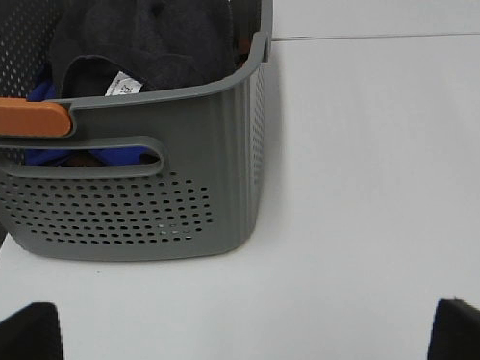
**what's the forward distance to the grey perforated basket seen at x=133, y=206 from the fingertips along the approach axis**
approx. 251 mm

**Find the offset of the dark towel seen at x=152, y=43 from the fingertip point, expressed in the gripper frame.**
left by 92 mm, up by 58 mm, forward by 431 mm

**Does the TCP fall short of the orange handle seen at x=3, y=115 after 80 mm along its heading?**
yep

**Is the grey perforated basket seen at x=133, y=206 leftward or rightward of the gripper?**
left

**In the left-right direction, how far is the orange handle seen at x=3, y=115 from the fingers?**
left by 148 mm

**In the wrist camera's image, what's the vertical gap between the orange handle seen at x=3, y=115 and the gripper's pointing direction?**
up by 22 mm

